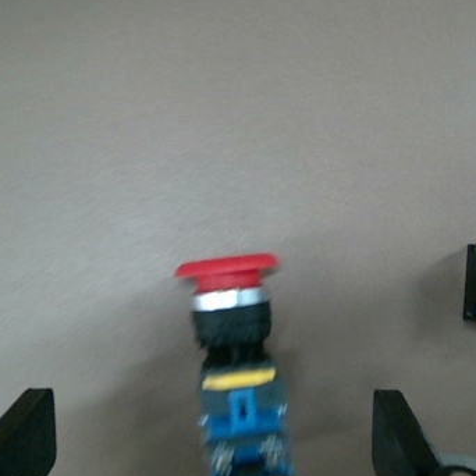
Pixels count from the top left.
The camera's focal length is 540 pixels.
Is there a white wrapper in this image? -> no
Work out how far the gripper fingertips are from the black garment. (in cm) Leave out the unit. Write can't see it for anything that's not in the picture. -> can't see it
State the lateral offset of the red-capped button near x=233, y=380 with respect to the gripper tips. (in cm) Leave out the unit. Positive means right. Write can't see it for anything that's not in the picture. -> +0.5
